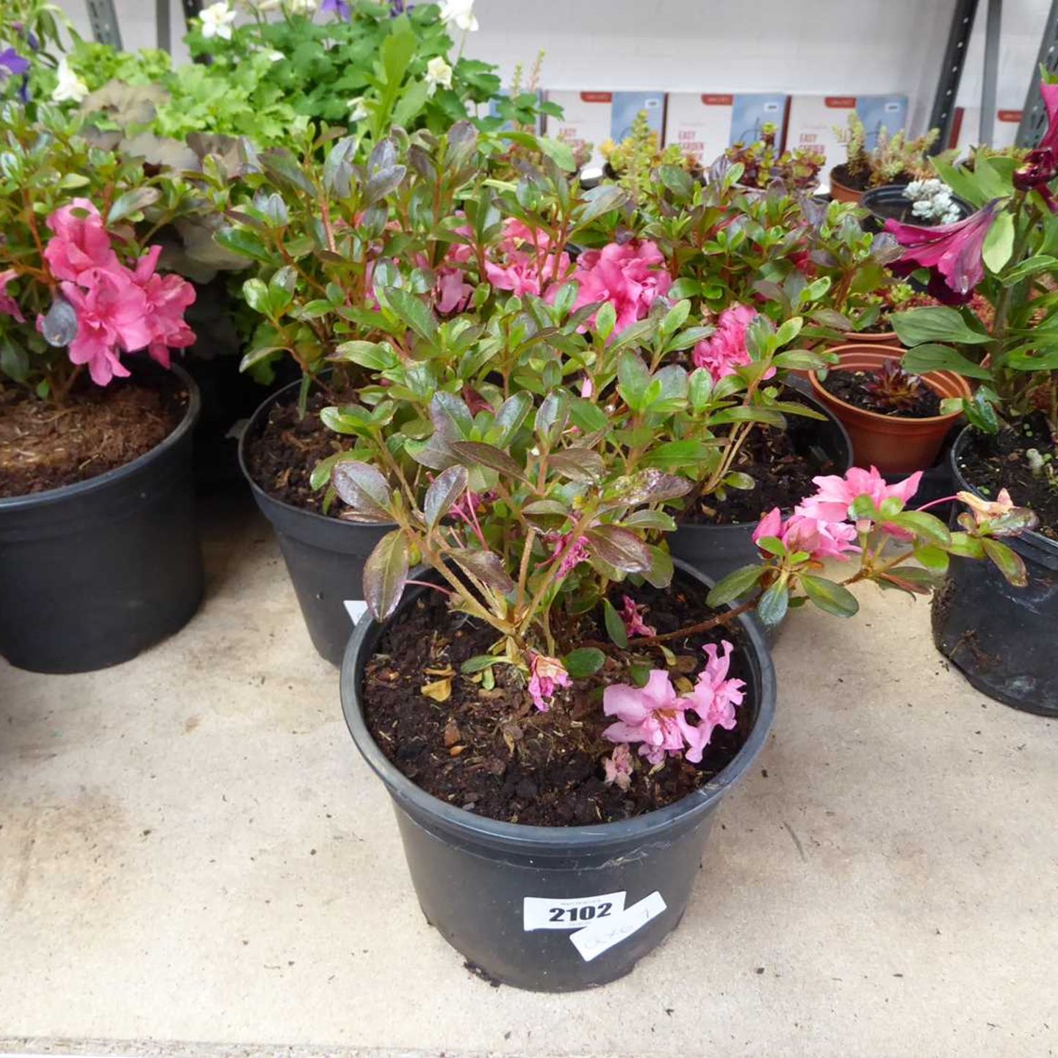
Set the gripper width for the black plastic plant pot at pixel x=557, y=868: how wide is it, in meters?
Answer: About 0.23 m
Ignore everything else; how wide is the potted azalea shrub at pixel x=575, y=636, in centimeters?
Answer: About 37 cm
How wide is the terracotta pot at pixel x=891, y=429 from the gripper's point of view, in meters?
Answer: About 0.11 m
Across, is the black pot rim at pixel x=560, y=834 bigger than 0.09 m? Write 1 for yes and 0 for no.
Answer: 1
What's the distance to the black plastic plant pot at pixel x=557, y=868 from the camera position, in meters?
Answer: About 0.71 m
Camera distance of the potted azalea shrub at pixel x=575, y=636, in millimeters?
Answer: About 760 mm
